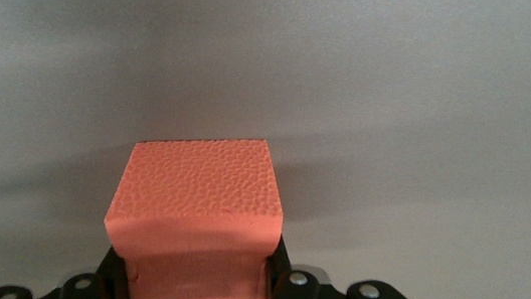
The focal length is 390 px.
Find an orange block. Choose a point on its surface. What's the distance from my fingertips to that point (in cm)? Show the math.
Where the fingertips would meet: pixel (201, 246), depth ≈ 16.4 cm
Orange block: pixel (194, 218), depth ≈ 12.8 cm
Forward = object depth - fingertip depth = 12.8 - 16.4 = -3.6 cm
Right of the fingertips ≈ 0.0 cm
Down from the fingertips ≈ -2.2 cm
Distance = √(forward² + right² + down²) = √((-3.6)² + 0.0² + (-2.2)²) = 4.2 cm
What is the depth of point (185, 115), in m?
0.18
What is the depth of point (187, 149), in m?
0.17
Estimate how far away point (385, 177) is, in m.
0.19
